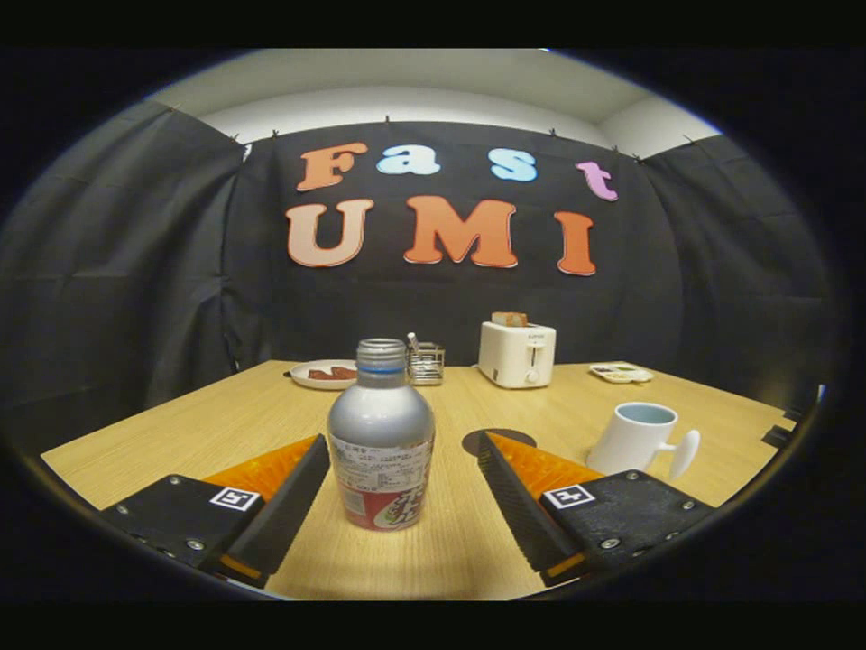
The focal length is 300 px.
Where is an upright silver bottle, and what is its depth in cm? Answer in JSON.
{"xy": [382, 434], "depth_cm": 16.9}
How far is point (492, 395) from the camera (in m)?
0.593
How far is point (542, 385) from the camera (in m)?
0.596
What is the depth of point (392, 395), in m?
0.180
